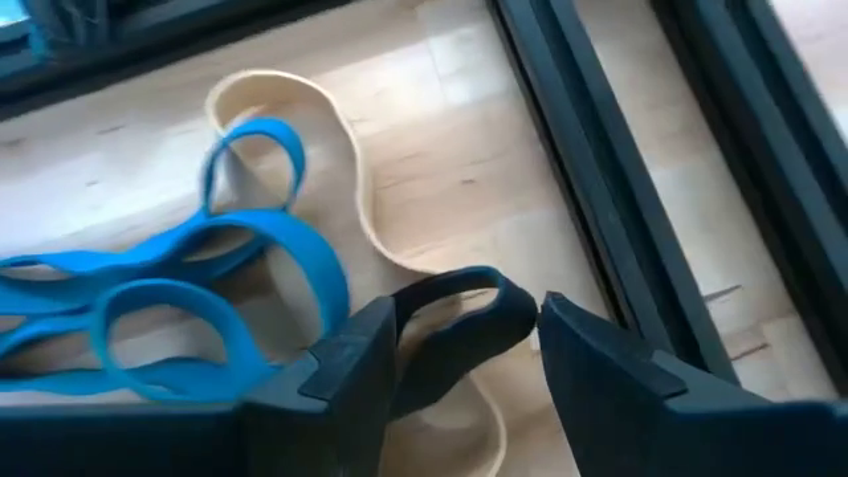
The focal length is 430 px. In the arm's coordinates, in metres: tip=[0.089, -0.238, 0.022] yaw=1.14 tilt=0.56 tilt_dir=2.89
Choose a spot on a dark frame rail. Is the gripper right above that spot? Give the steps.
Dark frame rail: at (623, 199)
Spot straight below the gripper: (474, 311)
Offset right in the picture ≈ 0.046 m
Offset up in the picture ≈ 0.034 m
Picture right, in the arm's axes = (cos(yaw), sin(yaw)) = (cos(1.14), sin(1.14)) = (0.418, 0.909)
Picture up, in the arm's axes = (-sin(yaw), cos(yaw)) = (-0.909, 0.418)
Move = offset right * picture right + offset up * picture up = 0.046 * (0.418, 0.909) + 0.034 * (-0.909, 0.418) = (-0.012, 0.056) m
New position = tip + move = (0.089, -0.238) + (-0.012, 0.056) = (0.077, -0.182) m
Length of the move = sqrt((-0.012)^2 + 0.056^2) = 0.057 m
Lined up (within 0.02 m)? 0.057 >= 0.02, so no
